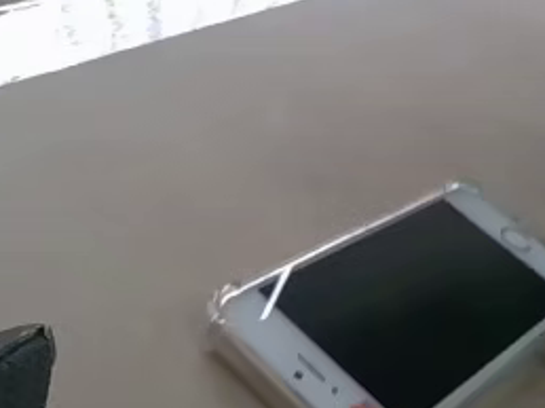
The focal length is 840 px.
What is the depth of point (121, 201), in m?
0.23
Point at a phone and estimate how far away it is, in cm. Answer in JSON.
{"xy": [374, 339], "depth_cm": 21.7}
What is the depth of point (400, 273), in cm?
23.8
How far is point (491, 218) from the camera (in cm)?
27.2
